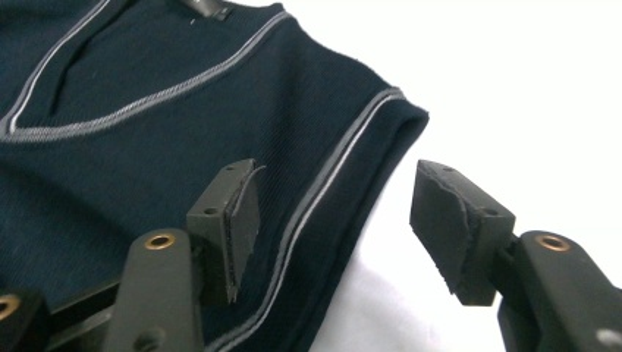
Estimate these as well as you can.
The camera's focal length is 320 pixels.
> From this vantage point, how far off is point (x=276, y=148)?
approximately 0.164 m
> How much distance lies between point (x=144, y=226) and point (x=153, y=200), point to point?
approximately 0.015 m
> please estimate depth for point (x=521, y=15)
approximately 0.233 m
> which one is more distant point (x=147, y=285) or point (x=561, y=34)
point (x=561, y=34)
